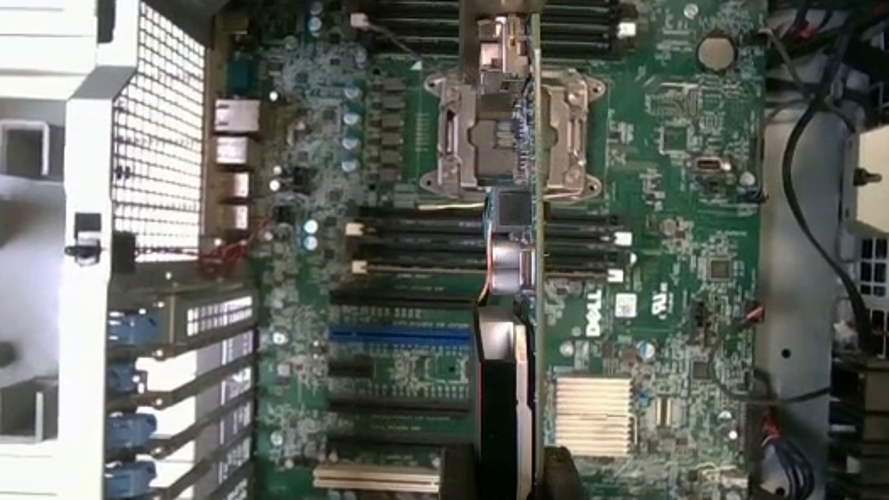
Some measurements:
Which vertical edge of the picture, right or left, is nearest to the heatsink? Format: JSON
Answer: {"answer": "right"}
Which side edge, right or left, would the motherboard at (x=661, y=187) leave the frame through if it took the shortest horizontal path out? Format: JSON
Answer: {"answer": "right"}
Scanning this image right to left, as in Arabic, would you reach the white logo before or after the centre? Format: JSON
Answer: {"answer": "before"}
